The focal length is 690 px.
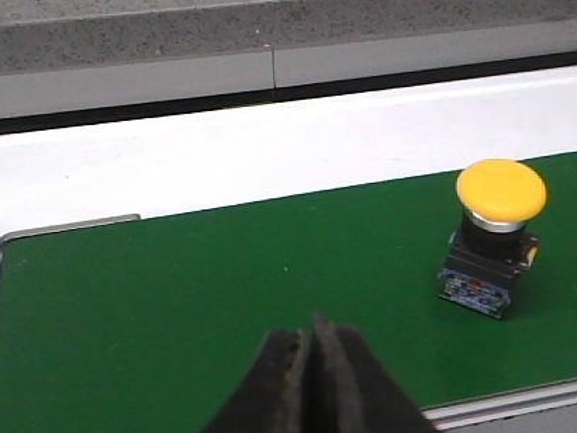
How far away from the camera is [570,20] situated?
1.887ft

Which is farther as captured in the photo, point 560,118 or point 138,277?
point 560,118

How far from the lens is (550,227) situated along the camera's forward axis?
38.4 centimetres

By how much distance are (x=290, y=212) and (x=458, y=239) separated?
4.35 inches

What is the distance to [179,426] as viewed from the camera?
1.014ft

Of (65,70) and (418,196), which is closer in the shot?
(418,196)

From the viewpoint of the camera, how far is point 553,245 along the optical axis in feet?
1.225

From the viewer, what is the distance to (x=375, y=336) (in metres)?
0.338

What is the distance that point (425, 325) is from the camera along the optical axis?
0.341m

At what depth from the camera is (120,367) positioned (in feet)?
1.089

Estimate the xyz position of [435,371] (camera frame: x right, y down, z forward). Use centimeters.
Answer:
(6.9, 7.3, 32.2)

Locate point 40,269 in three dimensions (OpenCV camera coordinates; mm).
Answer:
(-134, 28, 377)

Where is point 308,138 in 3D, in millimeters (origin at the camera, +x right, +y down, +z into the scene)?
(16, -63, 552)

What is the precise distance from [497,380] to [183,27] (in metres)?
0.345

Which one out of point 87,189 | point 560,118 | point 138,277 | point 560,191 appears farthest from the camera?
point 560,118

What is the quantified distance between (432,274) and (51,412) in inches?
7.79

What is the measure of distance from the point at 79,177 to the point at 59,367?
0.735ft

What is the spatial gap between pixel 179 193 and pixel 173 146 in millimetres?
54

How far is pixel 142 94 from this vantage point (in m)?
0.571

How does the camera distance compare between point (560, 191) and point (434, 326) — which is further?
point (560, 191)

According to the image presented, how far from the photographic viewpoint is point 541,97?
0.580m

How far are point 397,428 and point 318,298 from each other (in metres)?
0.275

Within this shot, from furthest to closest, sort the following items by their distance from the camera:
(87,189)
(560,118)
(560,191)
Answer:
(560,118) → (87,189) → (560,191)
